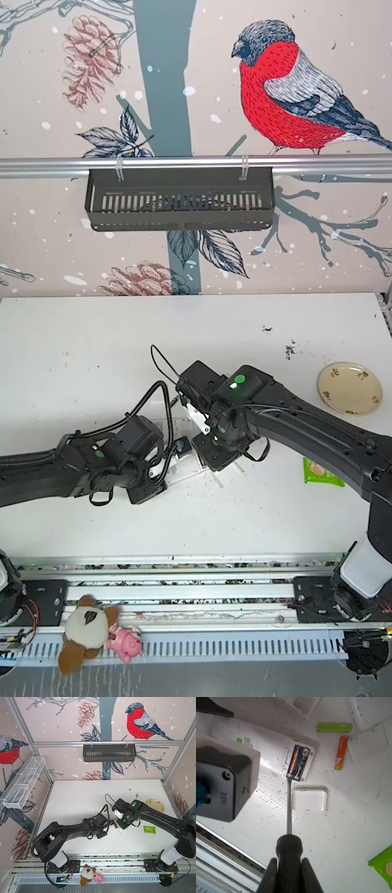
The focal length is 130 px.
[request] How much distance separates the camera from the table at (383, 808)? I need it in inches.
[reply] 8.3
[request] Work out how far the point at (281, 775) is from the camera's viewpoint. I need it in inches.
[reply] 7.2
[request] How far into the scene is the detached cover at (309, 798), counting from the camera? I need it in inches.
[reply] 8.1
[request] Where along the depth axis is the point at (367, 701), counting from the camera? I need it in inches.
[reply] 5.9
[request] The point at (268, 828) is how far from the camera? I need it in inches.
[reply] 8.9
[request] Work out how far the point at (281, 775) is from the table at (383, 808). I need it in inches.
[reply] 6.8
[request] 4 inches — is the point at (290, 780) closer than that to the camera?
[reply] No.
